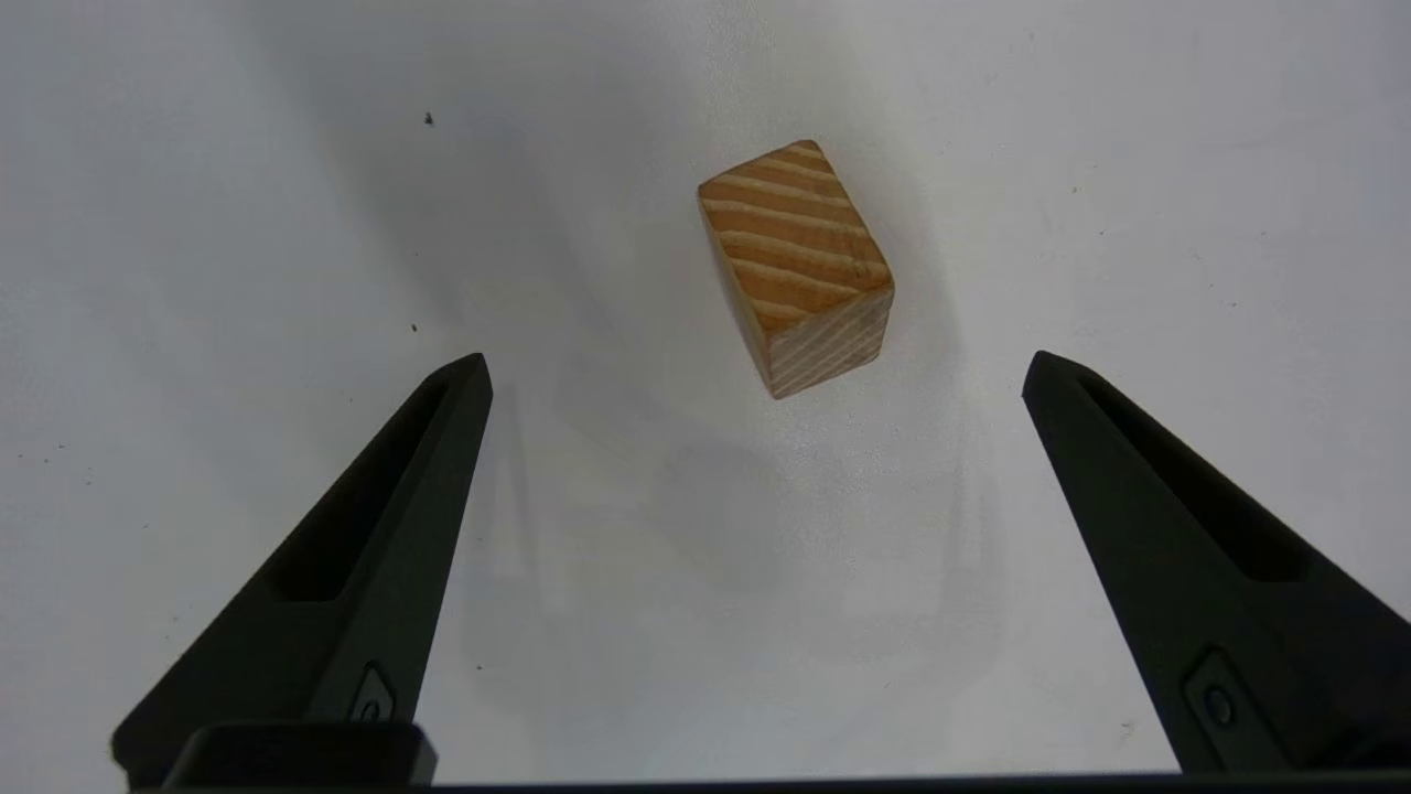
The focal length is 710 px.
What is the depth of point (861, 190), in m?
0.142
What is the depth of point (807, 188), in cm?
13.2
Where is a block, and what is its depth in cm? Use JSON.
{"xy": [806, 274], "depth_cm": 12.6}
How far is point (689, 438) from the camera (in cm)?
15.5
